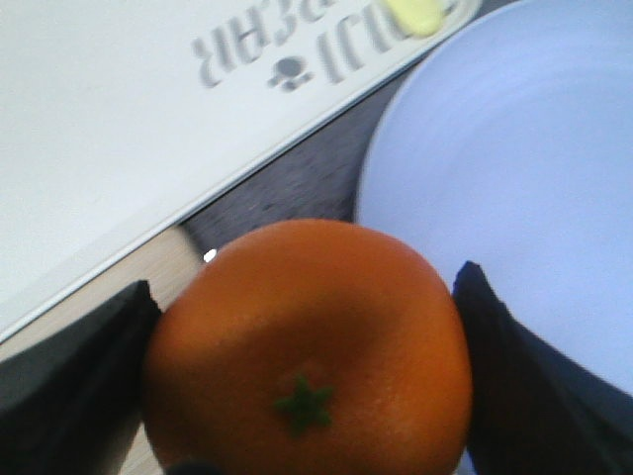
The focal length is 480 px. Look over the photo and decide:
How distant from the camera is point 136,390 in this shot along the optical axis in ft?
0.330

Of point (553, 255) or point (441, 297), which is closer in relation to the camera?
point (441, 297)

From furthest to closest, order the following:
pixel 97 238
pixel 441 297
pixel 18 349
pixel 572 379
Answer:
pixel 97 238
pixel 18 349
pixel 441 297
pixel 572 379

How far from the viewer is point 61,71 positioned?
0.253m

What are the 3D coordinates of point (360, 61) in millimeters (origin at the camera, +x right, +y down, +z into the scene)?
(22, -78, 248)

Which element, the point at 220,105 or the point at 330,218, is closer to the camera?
the point at 330,218

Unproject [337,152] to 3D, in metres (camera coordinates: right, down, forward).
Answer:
(0.010, -0.030, 0.235)

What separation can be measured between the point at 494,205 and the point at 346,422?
0.532ft

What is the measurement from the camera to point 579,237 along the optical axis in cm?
21.5

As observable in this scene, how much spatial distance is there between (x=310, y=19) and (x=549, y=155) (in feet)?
0.456

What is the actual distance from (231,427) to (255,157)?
15.2 centimetres

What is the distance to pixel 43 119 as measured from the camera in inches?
9.60

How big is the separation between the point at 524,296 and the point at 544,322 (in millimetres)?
13

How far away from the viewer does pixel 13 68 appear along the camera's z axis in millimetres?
254

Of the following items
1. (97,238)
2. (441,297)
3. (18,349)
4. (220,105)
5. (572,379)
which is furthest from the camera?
(220,105)

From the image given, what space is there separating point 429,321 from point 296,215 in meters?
0.135

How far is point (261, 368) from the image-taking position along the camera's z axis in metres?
0.088

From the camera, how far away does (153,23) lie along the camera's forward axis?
26.1cm

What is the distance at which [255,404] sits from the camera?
8.5cm

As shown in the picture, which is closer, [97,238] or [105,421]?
[105,421]

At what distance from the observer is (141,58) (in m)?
0.254

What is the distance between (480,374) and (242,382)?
4.8cm

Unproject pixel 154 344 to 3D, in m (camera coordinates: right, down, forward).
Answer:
(-0.033, 0.026, 0.100)
